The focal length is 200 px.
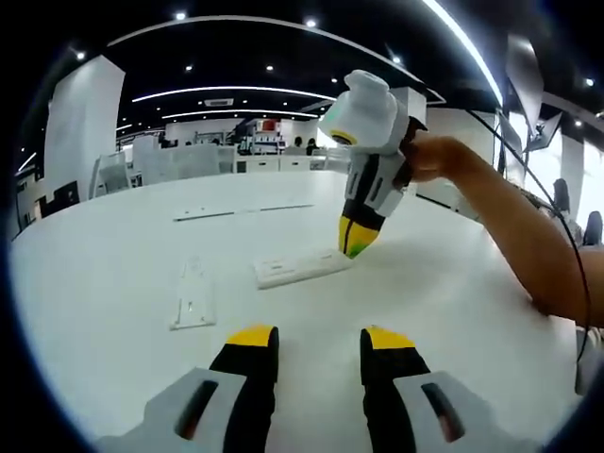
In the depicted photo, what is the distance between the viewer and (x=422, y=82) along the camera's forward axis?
2.744m

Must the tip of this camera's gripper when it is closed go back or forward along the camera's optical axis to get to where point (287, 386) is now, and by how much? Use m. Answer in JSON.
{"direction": "back", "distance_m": 0.028}

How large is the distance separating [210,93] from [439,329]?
21.168 feet

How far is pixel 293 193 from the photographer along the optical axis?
533 mm

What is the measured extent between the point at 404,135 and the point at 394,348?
18.5cm

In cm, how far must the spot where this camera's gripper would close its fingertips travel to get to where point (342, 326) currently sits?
4.2

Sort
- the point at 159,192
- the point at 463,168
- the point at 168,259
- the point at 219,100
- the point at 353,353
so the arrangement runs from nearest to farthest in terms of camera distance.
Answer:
1. the point at 353,353
2. the point at 463,168
3. the point at 168,259
4. the point at 159,192
5. the point at 219,100

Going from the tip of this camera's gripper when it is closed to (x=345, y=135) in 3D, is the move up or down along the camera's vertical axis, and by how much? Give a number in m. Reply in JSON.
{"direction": "up", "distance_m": 0.142}

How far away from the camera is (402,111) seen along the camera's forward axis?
0.156 meters

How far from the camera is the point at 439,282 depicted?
0.204 m

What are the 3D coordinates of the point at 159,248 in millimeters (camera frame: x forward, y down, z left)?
(220, 22, 223)

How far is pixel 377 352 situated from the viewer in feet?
0.253

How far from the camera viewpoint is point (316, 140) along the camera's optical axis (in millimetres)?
5443

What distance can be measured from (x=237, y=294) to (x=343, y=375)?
117 millimetres

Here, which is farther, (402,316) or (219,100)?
(219,100)

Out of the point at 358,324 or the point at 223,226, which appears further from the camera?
the point at 223,226

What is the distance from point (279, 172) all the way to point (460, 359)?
95.9 centimetres

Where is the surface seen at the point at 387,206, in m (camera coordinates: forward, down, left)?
(0.193, -0.028, -0.074)

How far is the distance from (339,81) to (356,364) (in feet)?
17.395

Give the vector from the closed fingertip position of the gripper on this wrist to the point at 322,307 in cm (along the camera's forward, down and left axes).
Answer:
(4.3, 1.4, -0.9)

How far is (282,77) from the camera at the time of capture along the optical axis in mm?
3685

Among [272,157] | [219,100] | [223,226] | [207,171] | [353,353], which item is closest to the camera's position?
[353,353]

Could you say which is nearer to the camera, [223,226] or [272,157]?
[223,226]

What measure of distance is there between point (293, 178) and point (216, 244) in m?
0.571

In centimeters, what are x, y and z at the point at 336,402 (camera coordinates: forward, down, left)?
(8.7, 10.2, -1.3)

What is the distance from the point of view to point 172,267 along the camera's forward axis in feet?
0.623

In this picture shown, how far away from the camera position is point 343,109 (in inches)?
6.05
